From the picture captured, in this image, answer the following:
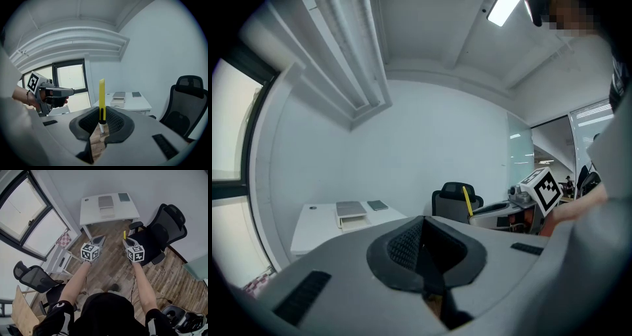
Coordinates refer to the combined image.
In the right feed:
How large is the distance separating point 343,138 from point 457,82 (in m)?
2.115

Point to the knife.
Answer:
(467,200)

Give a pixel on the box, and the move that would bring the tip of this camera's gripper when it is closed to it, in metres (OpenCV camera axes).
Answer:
[351,214], offset (-0.458, 0.243, 0.403)

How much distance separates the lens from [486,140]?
130.2 cm

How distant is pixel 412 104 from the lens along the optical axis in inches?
48.02

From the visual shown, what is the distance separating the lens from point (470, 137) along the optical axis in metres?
1.277

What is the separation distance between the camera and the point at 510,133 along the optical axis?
4.501ft

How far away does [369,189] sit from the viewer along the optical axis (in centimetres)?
112.2

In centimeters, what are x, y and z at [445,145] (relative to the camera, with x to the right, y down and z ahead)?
(29.8, -27.6, 123.4)

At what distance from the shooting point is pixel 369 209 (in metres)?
0.814

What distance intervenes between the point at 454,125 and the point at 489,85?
1594 millimetres

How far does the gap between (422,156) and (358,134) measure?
895 mm

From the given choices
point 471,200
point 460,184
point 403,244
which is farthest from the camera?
point 460,184

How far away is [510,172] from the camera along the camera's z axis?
4.359 feet

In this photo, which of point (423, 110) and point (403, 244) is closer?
point (403, 244)

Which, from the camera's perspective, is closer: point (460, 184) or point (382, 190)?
point (460, 184)

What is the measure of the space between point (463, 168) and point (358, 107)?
169.6 cm

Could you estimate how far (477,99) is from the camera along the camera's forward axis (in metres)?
1.338

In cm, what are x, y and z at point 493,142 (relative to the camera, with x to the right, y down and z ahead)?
(108.6, -38.2, 131.5)
